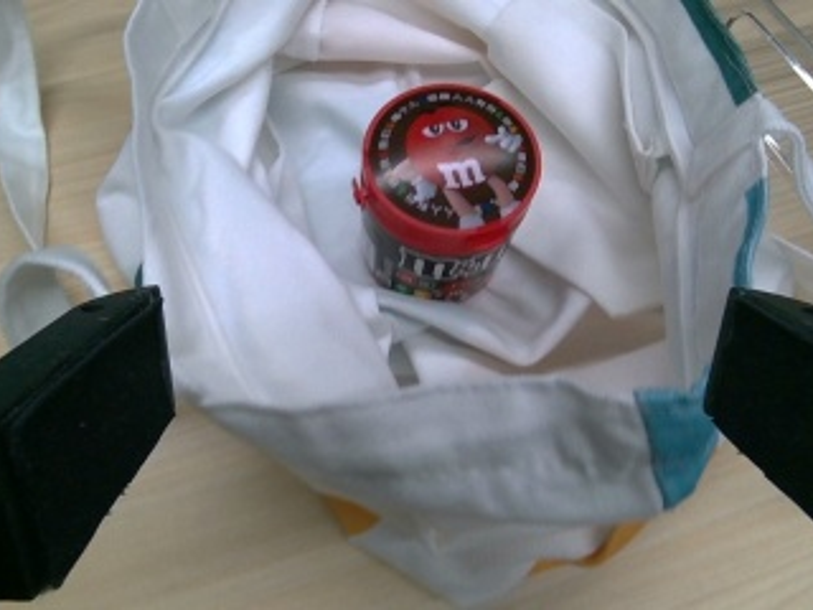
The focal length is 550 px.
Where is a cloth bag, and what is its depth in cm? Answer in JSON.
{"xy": [494, 425], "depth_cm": 13.9}
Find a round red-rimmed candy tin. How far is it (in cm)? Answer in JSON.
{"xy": [445, 189], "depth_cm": 18.7}
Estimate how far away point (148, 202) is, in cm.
20.1
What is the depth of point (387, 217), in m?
0.189
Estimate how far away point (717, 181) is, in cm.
17.5
